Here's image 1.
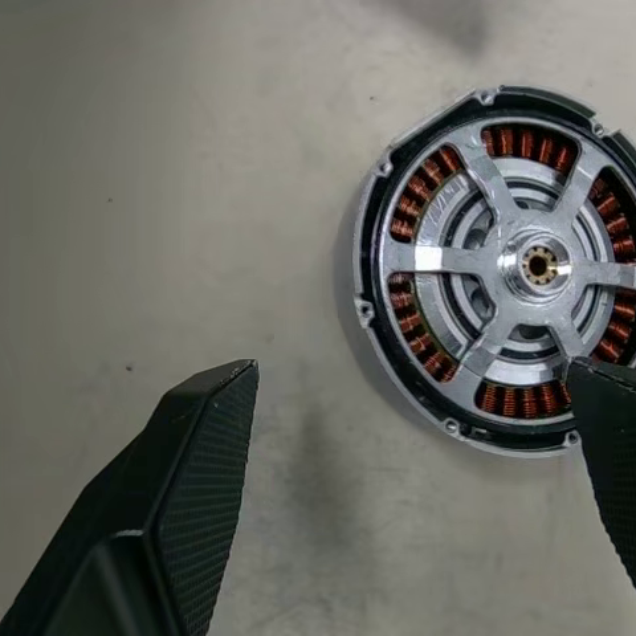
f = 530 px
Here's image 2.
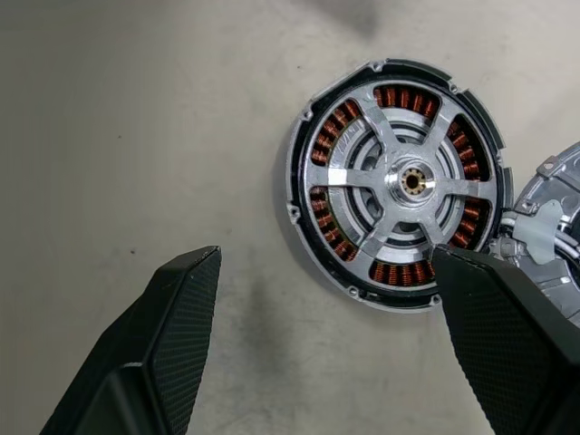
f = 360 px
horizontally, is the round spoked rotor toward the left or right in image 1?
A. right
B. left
A
